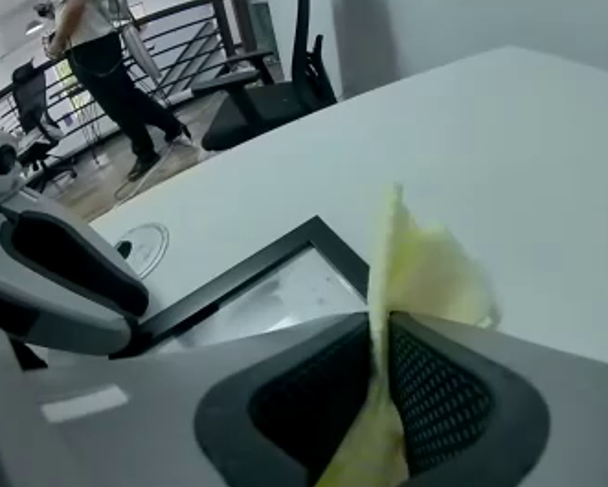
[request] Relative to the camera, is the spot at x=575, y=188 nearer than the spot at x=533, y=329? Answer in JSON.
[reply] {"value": false}
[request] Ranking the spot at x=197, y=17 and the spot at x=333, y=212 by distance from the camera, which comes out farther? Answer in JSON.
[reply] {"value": "spot at x=197, y=17"}
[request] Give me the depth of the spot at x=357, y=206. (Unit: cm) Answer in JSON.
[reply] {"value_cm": 19.6}
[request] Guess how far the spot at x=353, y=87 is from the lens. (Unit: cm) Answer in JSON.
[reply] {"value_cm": 123.5}
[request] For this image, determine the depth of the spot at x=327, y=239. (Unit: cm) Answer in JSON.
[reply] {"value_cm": 16.7}
